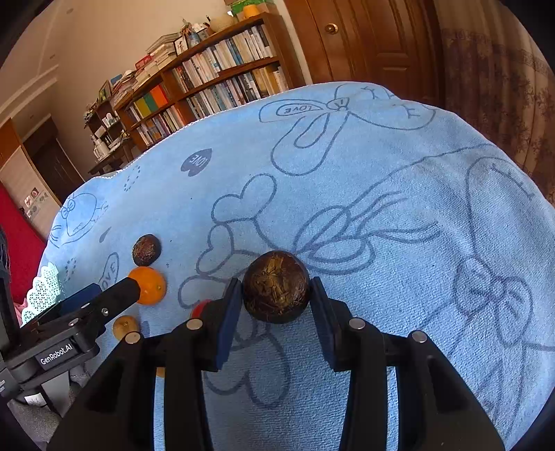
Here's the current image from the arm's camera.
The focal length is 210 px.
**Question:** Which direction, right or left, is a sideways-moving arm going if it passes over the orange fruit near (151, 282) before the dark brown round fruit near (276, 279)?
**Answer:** right

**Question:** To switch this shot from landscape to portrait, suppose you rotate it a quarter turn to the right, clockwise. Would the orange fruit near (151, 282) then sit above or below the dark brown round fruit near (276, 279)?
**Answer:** above

